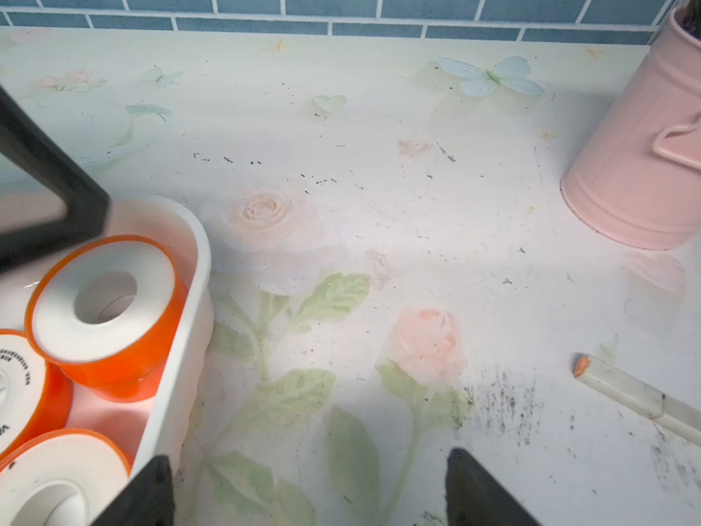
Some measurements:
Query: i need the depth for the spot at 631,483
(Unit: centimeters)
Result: Around 19.8 cm.
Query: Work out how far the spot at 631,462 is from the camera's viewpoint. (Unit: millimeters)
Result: It's roughly 205 mm from the lens.
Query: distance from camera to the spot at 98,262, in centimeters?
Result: The spot at 98,262 sits about 17.4 cm away.
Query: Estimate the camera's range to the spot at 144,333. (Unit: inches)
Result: It's roughly 6.1 in from the lens.
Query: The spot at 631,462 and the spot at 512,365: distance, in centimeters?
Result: I get 6.5 cm.
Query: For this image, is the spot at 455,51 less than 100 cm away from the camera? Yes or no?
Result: yes
